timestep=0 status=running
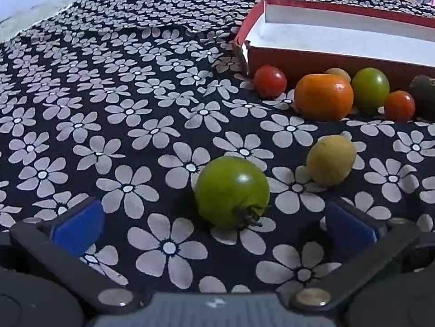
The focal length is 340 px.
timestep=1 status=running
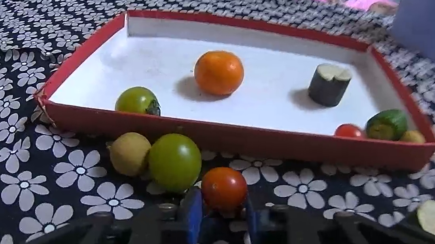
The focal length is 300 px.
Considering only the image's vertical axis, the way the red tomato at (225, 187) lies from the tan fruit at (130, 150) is down.
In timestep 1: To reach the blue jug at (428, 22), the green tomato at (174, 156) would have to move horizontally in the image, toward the right.
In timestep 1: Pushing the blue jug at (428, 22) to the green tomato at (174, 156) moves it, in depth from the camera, closer
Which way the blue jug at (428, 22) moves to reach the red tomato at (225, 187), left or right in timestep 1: left.
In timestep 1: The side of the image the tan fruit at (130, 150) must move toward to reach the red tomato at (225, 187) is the right.
